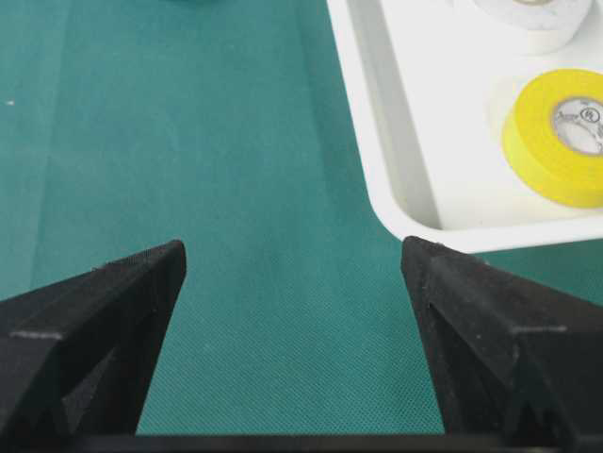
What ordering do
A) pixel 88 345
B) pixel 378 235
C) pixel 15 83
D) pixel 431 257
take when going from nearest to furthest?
pixel 88 345, pixel 431 257, pixel 378 235, pixel 15 83

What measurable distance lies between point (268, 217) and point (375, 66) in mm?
112

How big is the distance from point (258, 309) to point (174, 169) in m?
0.087

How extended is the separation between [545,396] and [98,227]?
0.829 ft

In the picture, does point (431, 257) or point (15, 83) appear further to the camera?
point (15, 83)

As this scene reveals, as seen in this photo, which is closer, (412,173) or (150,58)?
(412,173)

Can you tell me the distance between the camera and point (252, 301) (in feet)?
0.924

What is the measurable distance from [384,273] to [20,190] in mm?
185

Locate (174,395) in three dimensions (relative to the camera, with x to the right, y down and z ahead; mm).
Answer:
(-52, 68, 261)

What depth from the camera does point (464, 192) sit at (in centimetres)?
31.0

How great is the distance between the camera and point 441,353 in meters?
0.127

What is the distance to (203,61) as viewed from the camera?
34.6cm

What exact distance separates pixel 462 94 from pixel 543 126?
0.168 ft

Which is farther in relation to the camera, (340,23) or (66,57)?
(66,57)

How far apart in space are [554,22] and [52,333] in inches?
13.17

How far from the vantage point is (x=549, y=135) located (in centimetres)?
30.3

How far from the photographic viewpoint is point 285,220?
11.86 inches

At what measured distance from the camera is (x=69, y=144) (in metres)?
0.318

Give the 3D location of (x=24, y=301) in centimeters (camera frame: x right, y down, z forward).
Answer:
(-4.7, 1.1, 10.5)

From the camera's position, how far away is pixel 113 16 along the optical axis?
359mm

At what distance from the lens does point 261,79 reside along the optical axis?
34.1 cm

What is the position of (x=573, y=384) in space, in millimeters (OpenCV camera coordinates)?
(35, 19, 78)

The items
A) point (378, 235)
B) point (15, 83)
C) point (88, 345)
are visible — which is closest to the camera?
point (88, 345)
